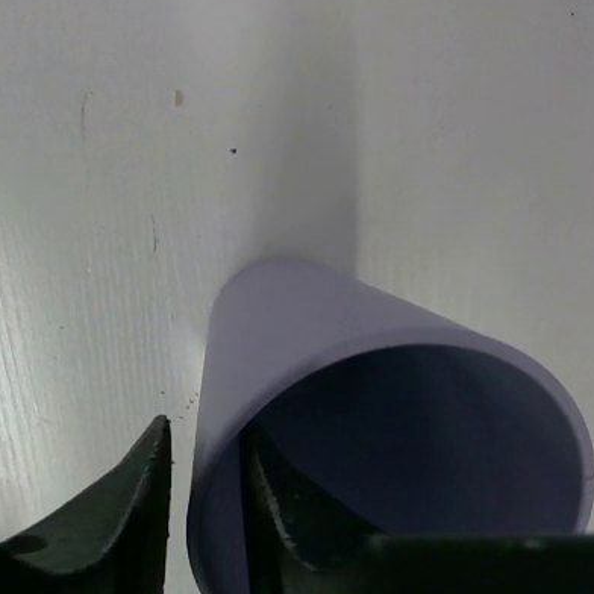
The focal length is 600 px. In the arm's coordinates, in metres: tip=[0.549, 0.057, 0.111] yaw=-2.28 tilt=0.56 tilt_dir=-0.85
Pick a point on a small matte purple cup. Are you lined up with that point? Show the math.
Small matte purple cup: at (428, 425)
Spot straight below the gripper: (203, 426)
Offset right in the image ≈ 0.071 m
Offset up in the image ≈ -0.015 m
Image right, in the arm's axes = (cos(yaw), sin(yaw)) = (cos(-2.28), sin(-2.28)) = (-0.651, -0.759)
Image up, in the arm's axes = (-sin(yaw), cos(yaw)) = (0.759, -0.651)
Move = offset right × image right + offset up × image up = 0.071 × (-0.651, -0.759) + (-0.015) × (0.759, -0.651) = (-0.058, -0.044) m
Goal = tip + move = (0.549, 0.057) + (-0.058, -0.044) = (0.491, 0.013) m
Distance to move = √((-0.058)² + (-0.044)²) = 0.073 m
Lined up (within 0.02 m)? 0.073 ≥ 0.02, so no
